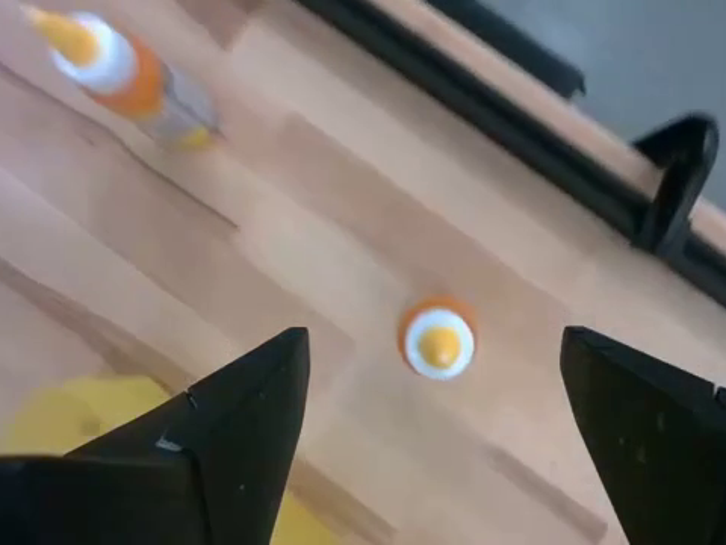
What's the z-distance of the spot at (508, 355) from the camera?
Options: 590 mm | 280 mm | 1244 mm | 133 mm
280 mm
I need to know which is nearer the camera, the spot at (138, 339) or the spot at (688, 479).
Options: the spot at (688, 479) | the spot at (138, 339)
the spot at (688, 479)
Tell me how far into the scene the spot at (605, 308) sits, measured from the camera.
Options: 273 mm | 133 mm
273 mm
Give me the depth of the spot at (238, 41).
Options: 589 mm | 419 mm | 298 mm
298 mm
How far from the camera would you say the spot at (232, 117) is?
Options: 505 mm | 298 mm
298 mm
